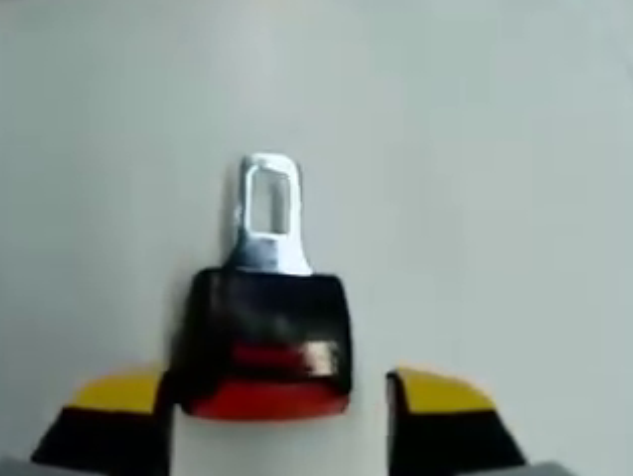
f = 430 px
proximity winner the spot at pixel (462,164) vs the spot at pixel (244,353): the spot at pixel (244,353)
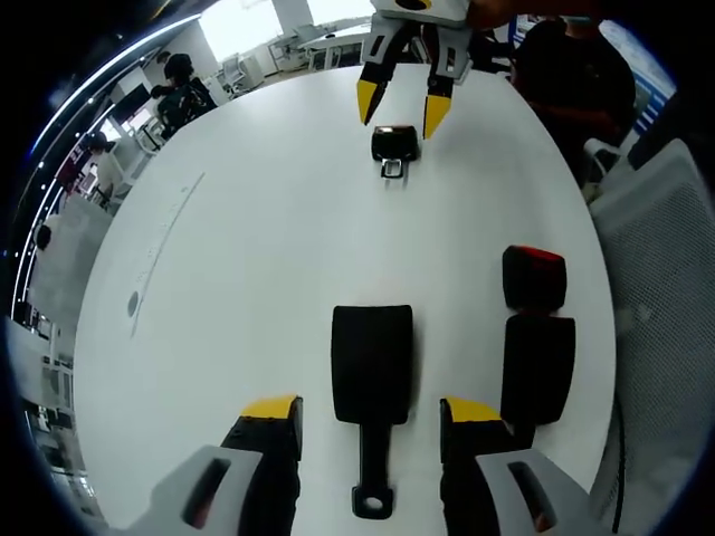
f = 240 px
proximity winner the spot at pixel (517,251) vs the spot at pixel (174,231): the spot at pixel (517,251)
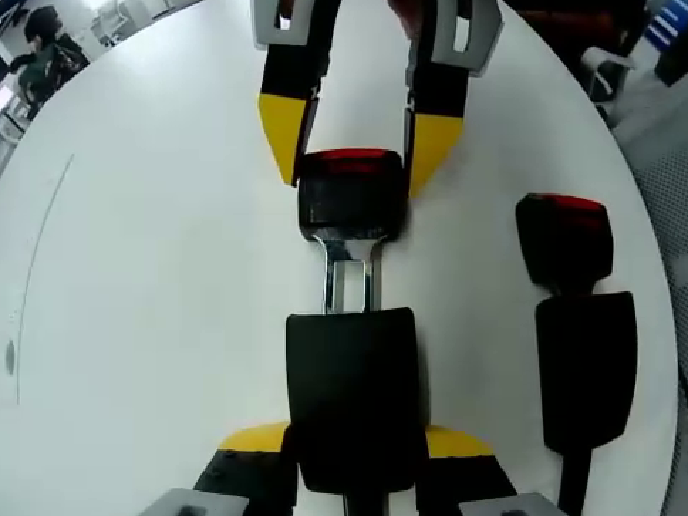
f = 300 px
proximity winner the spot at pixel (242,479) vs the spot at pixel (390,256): the spot at pixel (242,479)
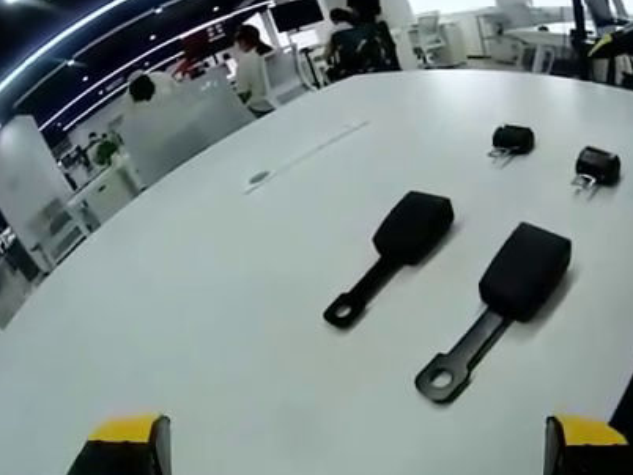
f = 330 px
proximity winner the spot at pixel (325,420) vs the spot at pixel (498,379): the spot at pixel (498,379)
